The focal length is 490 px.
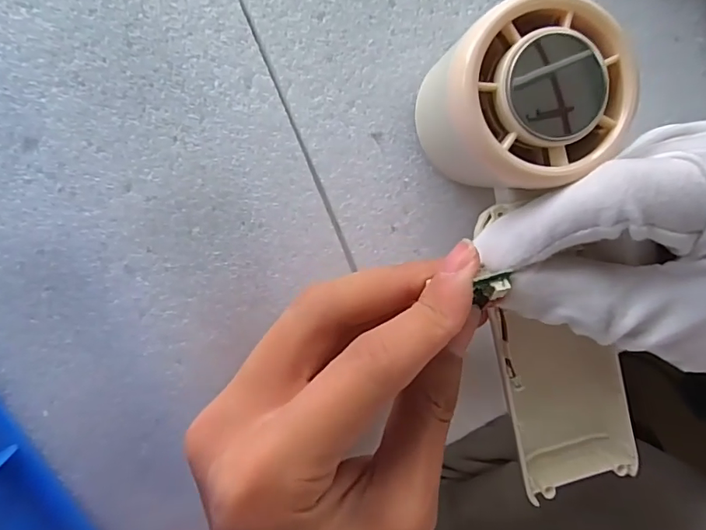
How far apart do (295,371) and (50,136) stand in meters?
0.117

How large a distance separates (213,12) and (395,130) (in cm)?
7.7

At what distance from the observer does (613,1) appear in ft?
0.604

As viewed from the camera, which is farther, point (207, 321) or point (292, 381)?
point (207, 321)

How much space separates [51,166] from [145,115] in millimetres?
36

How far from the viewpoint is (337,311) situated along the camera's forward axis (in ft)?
0.481

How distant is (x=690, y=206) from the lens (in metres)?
0.125

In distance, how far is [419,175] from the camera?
7.26 inches

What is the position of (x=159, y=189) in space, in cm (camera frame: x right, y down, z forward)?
(-6.8, -2.7, 17.3)

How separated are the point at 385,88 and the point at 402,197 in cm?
4.1

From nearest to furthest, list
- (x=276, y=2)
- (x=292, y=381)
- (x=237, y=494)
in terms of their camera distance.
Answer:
(x=237, y=494)
(x=292, y=381)
(x=276, y=2)

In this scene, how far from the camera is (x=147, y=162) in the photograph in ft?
0.562

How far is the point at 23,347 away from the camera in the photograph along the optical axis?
0.176 meters

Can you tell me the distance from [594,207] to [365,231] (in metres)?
0.081

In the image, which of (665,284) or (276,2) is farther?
(276,2)

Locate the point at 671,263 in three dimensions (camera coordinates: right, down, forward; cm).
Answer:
(9.4, -0.1, 14.2)

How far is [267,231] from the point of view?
181mm

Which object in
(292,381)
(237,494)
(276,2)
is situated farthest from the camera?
(276,2)

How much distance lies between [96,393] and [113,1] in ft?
0.455

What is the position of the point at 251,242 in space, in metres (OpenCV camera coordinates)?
(-0.037, -0.009, 0.181)

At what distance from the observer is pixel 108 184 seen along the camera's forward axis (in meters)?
0.170

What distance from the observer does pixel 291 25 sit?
0.170m
